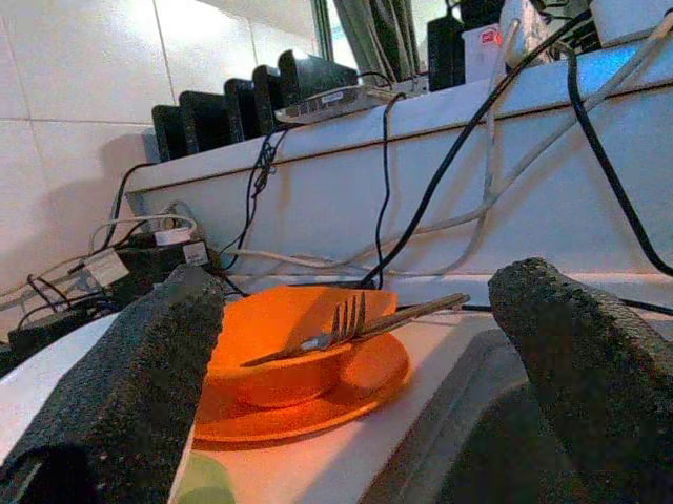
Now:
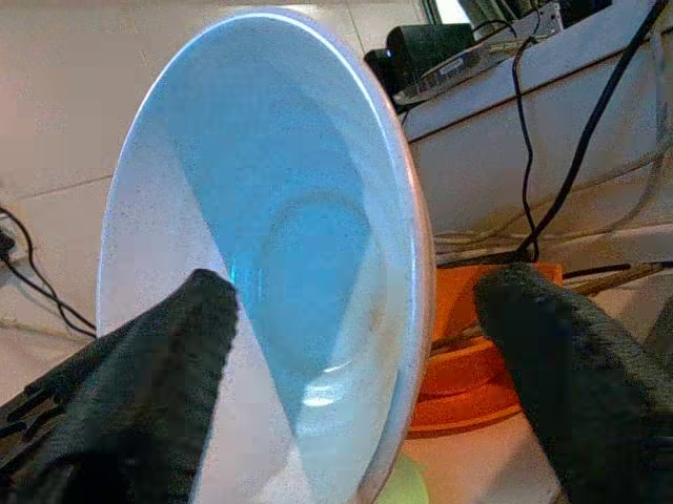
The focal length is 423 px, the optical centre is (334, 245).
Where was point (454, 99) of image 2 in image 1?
[331, 129]
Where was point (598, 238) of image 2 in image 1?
[431, 280]
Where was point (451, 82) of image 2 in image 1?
[330, 113]
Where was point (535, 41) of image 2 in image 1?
[405, 96]
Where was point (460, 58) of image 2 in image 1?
[341, 92]
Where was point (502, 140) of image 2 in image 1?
[366, 176]
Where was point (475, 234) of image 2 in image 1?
[330, 260]
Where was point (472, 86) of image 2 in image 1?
[348, 122]
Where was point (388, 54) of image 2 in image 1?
[278, 72]
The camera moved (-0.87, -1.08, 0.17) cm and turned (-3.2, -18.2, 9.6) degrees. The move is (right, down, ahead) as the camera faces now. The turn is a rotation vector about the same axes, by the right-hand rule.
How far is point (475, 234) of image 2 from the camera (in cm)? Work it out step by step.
Same point in image 1: (330, 260)
Lens distortion: small
Without the rotation = (330, 260) rotated by (3.2, 18.2, -9.6) degrees = (469, 225)
Disparity in y = 225 − 234 = -9 px, too small to triangulate
Depth ≈ 51.2 cm
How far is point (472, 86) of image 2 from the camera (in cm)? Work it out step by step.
Same point in image 1: (348, 122)
Lens distortion: small
Without the rotation = (348, 122) rotated by (3.2, 18.2, -9.6) degrees = (464, 76)
Disparity in y = 76 − 86 = -10 px
Pixels from centre = 76 − 245 = -169 px
Depth = (focal length × move down − pixels from centre × move ahead) ÷ disparity = (423 × (-1.08) − (-169) × 0.17) ÷ (-10) = (-456.84 − (-28.73)) ÷ (-10) = -428.11 ÷ (-10) = 42.8 cm
